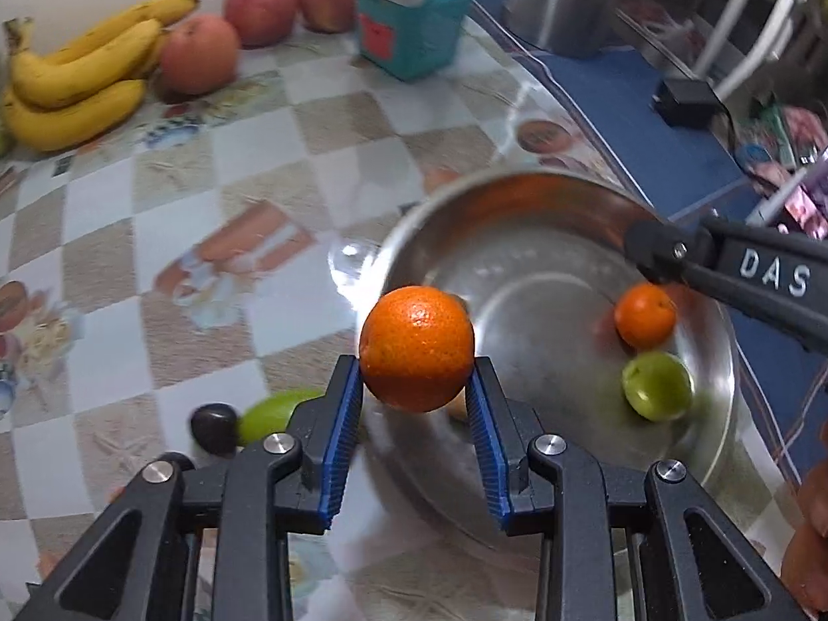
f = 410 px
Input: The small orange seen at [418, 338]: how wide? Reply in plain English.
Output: For the small orange seen at [418, 338], the width is 1.2 inches.
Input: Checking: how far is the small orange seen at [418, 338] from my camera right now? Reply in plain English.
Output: Looking through the camera, the small orange seen at [418, 338] is about 4.0 inches away.
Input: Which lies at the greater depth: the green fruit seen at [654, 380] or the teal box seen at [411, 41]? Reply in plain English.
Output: Of the green fruit seen at [654, 380] and the teal box seen at [411, 41], the more distant from the viewpoint is the teal box.
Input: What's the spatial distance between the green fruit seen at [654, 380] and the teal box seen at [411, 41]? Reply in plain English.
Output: As the crow flies, the green fruit seen at [654, 380] to the teal box seen at [411, 41] is 11.4 inches.
